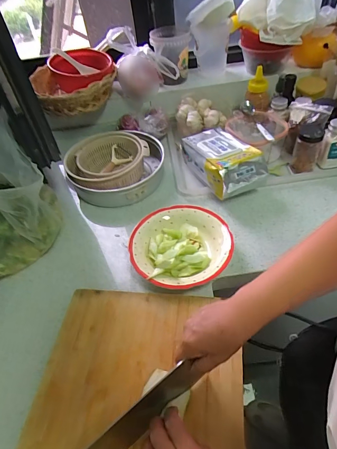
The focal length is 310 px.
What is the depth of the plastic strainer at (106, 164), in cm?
79.9
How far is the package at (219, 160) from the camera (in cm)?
76.0
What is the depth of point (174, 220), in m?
0.604
